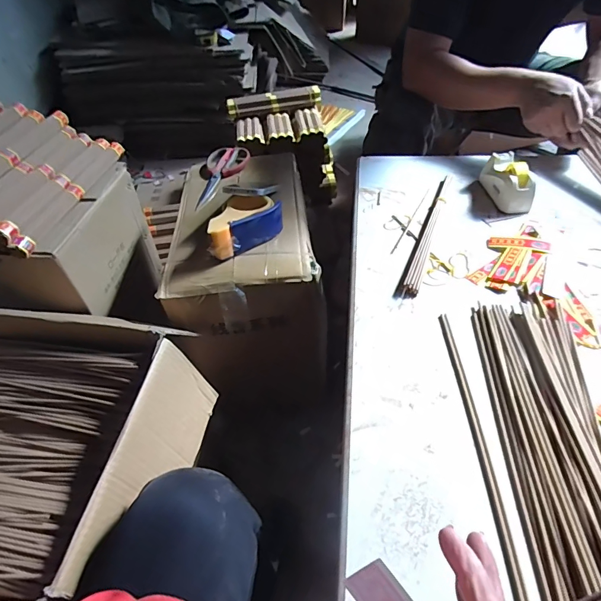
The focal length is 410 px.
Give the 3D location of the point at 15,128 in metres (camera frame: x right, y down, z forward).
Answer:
(-0.556, -0.334, 0.800)

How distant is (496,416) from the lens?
0.454m

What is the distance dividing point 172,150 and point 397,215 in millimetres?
1238

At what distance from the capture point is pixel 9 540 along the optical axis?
1.555 ft

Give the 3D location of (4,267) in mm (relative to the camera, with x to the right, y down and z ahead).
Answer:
(-523, -58, 726)

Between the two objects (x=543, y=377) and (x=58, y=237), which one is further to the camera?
(x=58, y=237)

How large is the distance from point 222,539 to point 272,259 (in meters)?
0.428

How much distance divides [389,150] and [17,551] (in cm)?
95.4

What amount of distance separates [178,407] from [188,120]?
1353 millimetres

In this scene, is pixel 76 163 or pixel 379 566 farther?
pixel 76 163

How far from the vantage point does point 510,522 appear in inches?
15.08

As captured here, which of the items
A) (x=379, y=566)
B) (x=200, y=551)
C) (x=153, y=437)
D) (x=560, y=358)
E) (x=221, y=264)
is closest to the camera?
(x=379, y=566)

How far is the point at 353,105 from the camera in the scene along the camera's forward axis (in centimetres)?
208.6

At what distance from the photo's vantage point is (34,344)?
66.3cm

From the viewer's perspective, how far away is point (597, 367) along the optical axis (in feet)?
1.604

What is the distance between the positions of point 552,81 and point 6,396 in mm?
1059

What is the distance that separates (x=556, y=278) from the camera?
0.577 meters

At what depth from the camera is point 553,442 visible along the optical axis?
16.71 inches

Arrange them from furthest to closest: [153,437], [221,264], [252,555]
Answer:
[221,264]
[153,437]
[252,555]

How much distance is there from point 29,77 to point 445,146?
1.604 m

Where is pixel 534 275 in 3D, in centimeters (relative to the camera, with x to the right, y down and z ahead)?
(33.5, -3.5, 58.6)

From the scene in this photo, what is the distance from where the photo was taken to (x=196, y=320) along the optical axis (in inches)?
29.29

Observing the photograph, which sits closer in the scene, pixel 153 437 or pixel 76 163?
pixel 153 437
